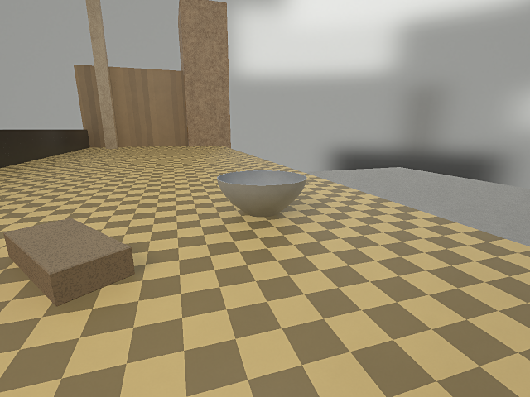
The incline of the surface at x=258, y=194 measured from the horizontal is 66 degrees.
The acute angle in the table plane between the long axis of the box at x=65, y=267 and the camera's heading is 52 degrees.
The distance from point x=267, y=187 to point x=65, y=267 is 18.7 cm.
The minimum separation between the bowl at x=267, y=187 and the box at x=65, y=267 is 13.0 cm.
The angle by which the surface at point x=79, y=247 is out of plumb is 90 degrees.
